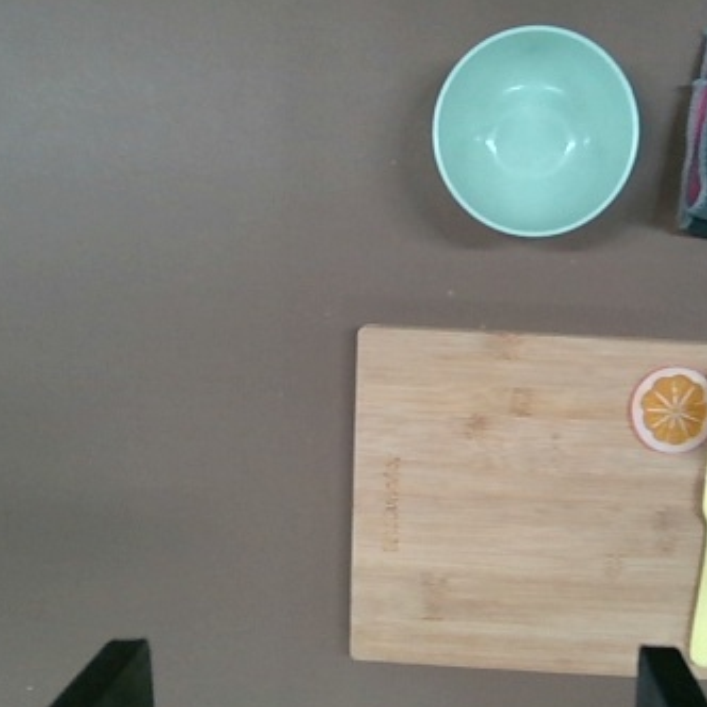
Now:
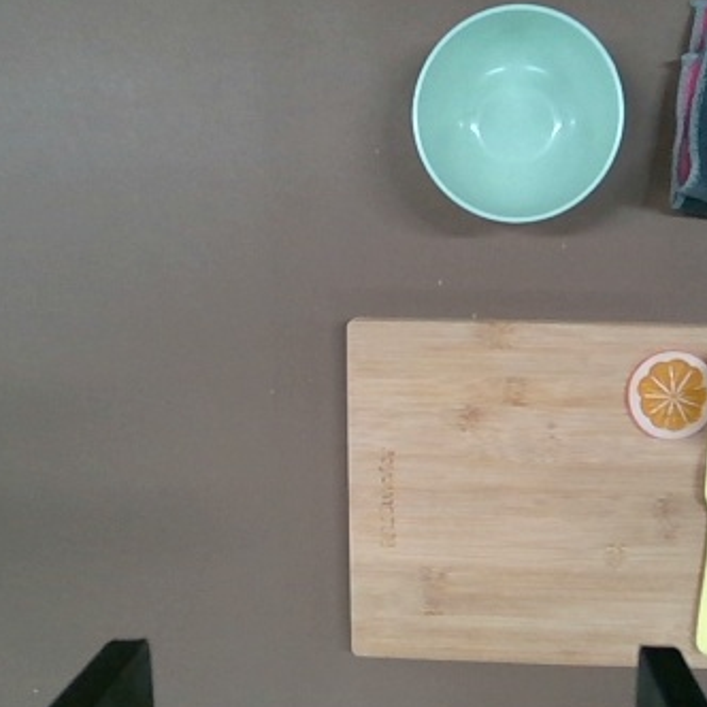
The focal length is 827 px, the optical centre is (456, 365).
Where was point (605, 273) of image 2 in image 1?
[613, 289]
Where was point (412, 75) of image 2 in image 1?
[432, 90]
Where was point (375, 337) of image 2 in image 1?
[386, 344]
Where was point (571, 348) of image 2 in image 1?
[578, 361]
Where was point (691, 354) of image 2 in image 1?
[693, 370]
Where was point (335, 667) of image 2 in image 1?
[333, 671]
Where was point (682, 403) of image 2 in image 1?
[683, 418]
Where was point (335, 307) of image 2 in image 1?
[346, 314]
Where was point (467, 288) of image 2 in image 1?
[477, 299]
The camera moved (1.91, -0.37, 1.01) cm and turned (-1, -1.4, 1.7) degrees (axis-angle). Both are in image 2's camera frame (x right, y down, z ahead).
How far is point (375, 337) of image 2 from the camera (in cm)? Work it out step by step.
Same point in image 1: (386, 344)
Lens distortion: small
Corrected for the turn = (386, 344) rotated by (1, 1.4, -1.7) degrees = (405, 331)
Parallax in x = 405 − 375 = 30 px
Pixels from centre = 405 − 456 = -51 px
Depth = (focal length × move right − pixels from centre × move ahead) ÷ parallax = (827 × 1.91 − (-51) × 1.01) ÷ 30 = (1579.57 − (-51.51)) ÷ 30 = 1631.08 ÷ 30 = 54.4 cm
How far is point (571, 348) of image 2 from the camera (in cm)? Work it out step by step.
Same point in image 1: (578, 361)
Lens distortion: small
Corrected for the turn = (578, 361) rotated by (1, 1.4, -1.7) degrees = (598, 343)
Parallax in x = 598 − 571 = 27 px
Pixels from centre = 598 − 456 = 142 px
Depth = (focal length × move right − pixels from centre × move ahead) ÷ parallax = (827 × 1.91 − 142 × 1.01) ÷ 27 = (1579.57 − 143.42) ÷ 27 = 1436.15 ÷ 27 = 53.2 cm
